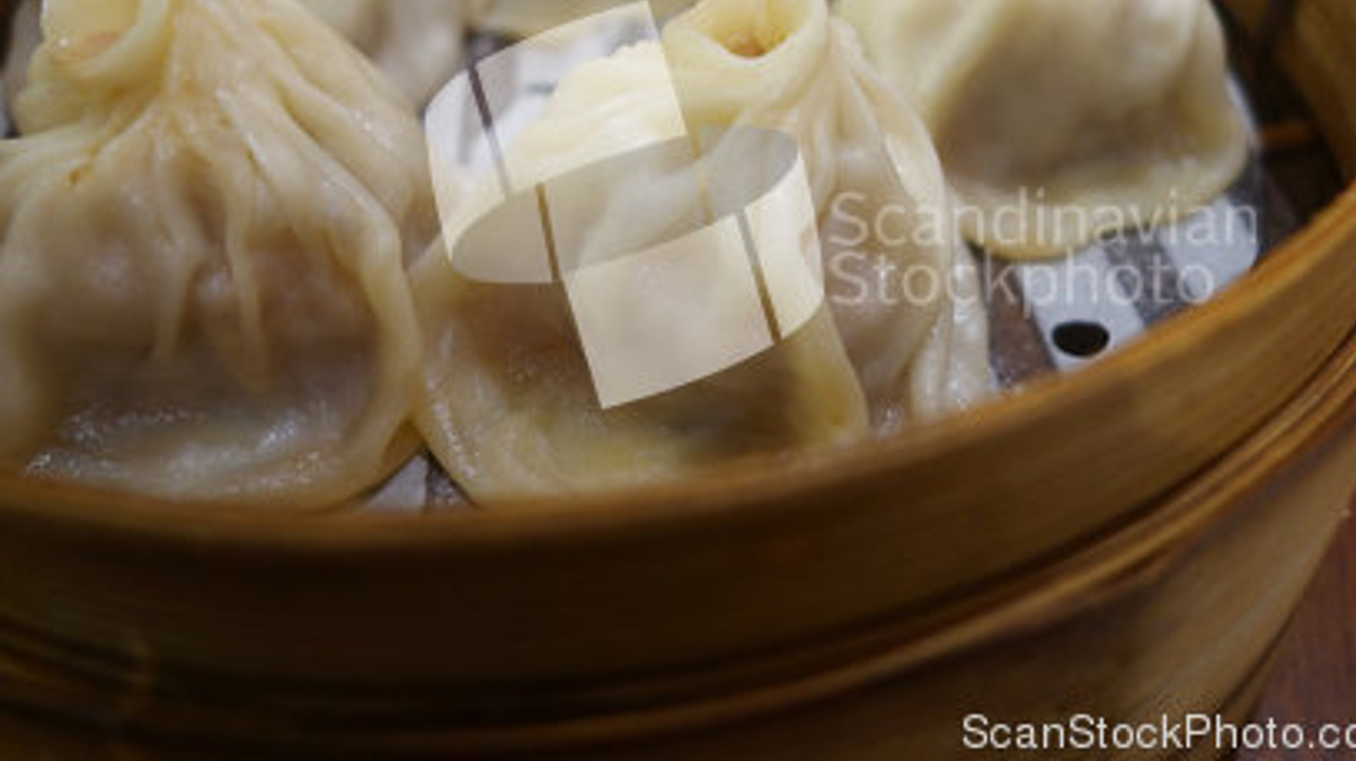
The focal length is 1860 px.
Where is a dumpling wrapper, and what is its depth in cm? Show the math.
Location: (779, 390)
Opposite edges: (433, 450), (918, 131)
Apparent span = sqrt((918 - 433)**2 + (450 - 131)**2) = 581 px
True span ~ 5.5 cm
Distance from the camera = focal length * true span / apparent span = 1860 * 5.5 / 581 = 17.6 cm
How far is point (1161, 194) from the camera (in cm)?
20.8
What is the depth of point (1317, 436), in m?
0.150
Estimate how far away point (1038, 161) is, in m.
0.209
